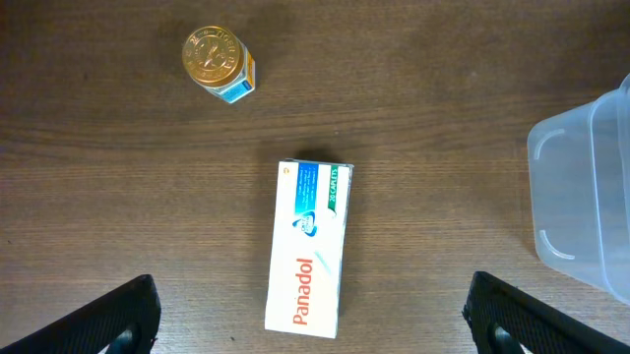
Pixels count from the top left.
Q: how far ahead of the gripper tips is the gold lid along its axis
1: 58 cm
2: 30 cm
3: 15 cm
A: 3
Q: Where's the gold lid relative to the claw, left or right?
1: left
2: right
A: 1
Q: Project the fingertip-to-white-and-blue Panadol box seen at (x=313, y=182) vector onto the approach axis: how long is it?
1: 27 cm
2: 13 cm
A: 2
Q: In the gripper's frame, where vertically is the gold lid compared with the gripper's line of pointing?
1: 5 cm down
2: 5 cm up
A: 2
